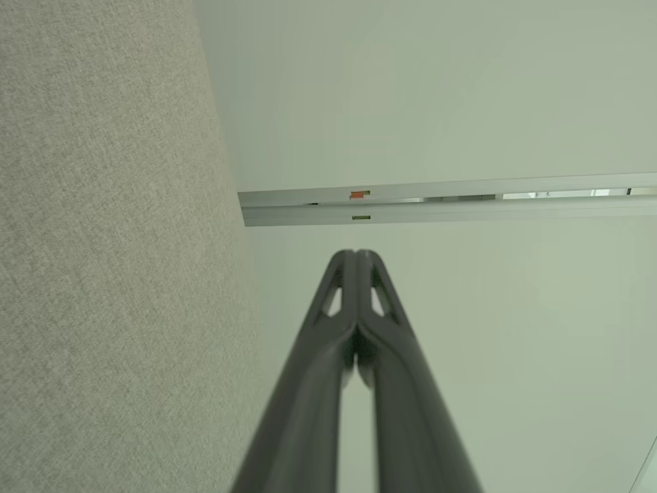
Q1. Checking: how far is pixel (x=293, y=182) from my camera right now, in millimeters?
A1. Approx. 764 mm.

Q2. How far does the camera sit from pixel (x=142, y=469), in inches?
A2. Approx. 9.8 in.

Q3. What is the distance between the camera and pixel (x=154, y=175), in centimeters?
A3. Approx. 27.1 cm.

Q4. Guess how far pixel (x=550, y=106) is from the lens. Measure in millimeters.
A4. Approx. 660 mm.

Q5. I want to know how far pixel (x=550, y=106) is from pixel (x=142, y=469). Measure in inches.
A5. Approx. 28.6 in.

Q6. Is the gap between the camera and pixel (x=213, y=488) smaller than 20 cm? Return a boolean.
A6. False

